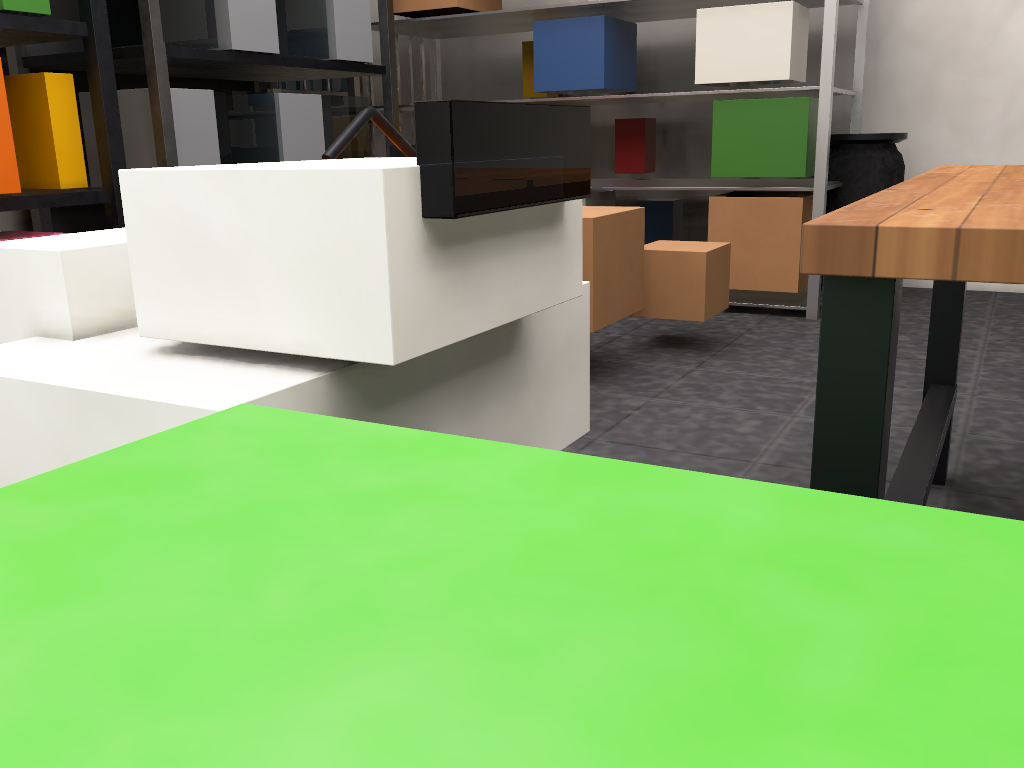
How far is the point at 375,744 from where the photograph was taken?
0.203 m

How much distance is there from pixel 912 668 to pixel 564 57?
4.878 m

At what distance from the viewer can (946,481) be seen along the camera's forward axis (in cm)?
236.0

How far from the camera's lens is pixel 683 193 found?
576.1 centimetres

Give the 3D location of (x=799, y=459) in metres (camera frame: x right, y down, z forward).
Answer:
(0.787, 0.207, 2.543)

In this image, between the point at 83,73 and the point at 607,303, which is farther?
the point at 83,73

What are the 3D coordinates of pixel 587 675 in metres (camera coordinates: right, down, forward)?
(0.018, 0.071, 0.227)

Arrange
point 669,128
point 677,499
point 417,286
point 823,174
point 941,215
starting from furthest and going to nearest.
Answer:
1. point 669,128
2. point 823,174
3. point 417,286
4. point 941,215
5. point 677,499

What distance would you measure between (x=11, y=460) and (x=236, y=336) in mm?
327

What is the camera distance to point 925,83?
4990 millimetres

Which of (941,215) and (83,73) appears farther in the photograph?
(83,73)

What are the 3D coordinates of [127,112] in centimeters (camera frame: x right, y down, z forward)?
(-160.7, -113.5, 388.3)

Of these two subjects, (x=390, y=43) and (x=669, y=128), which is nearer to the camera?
(x=390, y=43)

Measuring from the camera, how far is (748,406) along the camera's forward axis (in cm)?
304.6

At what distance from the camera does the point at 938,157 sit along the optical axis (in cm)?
504.3

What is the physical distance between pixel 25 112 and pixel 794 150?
3.256m

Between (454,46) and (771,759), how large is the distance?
653.5 cm

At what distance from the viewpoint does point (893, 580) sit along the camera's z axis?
0.889ft

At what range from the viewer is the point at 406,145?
299.6 cm

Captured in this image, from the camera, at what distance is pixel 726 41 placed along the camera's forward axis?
437.3 centimetres

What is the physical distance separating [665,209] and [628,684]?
5.325m

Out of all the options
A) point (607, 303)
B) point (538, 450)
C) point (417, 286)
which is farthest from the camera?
point (607, 303)

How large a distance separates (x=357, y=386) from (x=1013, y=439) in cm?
221.9
